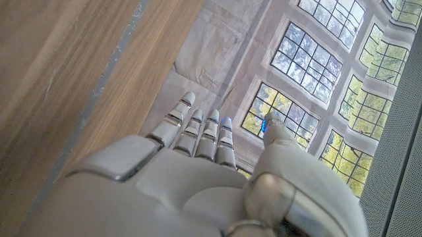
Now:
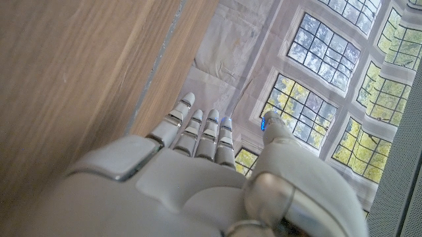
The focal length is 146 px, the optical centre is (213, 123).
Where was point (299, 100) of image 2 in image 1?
[281, 110]
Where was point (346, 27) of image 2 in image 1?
[329, 40]
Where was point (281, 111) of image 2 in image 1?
[263, 121]
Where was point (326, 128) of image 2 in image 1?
[308, 139]
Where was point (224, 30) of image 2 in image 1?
[206, 35]
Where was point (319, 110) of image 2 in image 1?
[301, 122]
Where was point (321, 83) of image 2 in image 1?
[304, 94]
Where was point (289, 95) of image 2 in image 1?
[272, 105]
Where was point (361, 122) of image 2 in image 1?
[343, 134]
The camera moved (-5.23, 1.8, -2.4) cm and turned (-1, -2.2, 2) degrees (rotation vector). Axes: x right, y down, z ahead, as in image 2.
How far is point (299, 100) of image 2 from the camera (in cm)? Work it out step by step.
In image 1: (281, 110)
Lens distortion: small
Without the rotation = (281, 110) rotated by (1, 2.2, -2) degrees = (288, 105)
Parallax in x = 288 - 299 = -11 px
Pixels from centre = 288 - 213 = 75 px
Depth = (focal length * move right - pixels from centre * move ahead) / parallax = (146 * (-5.23) - 75 * (-2.4)) / (-11) = (-763.58 - (-180)) / (-11) = -583.58 / (-11) = 53.1 cm
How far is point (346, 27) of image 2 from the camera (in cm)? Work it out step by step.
In image 1: (329, 40)
Lens distortion: small, but non-square pixels can throw off triangulation
Depth by eye: about 55.6 cm
